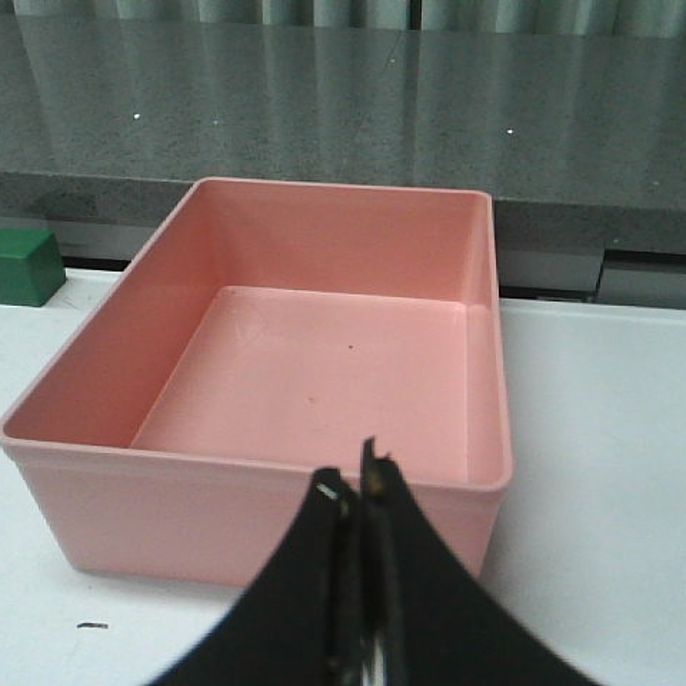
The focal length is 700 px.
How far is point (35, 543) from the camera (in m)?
0.400
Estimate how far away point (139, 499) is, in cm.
33.4
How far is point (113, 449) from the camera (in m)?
0.318
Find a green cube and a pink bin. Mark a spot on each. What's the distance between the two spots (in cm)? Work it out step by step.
Green cube: at (20, 263), depth ≈ 57.8 cm
Pink bin: at (293, 322), depth ≈ 57.4 cm
Gap in the image plane ≈ 22.8 cm
Depth gap = 57.8 - 57.4 = 0.4 cm
Distance = √(gap in the image plane² + depth gap²) = √(22.8² + 0.4²) = 22.8 cm
